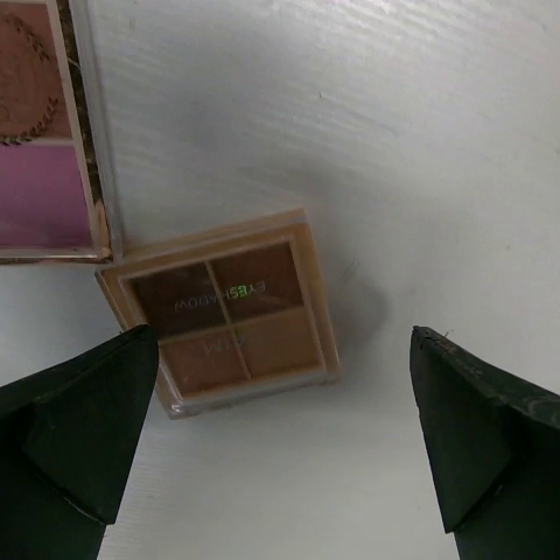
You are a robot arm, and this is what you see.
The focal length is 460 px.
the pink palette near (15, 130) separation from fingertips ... 10 centimeters.
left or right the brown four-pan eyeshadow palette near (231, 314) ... Left.
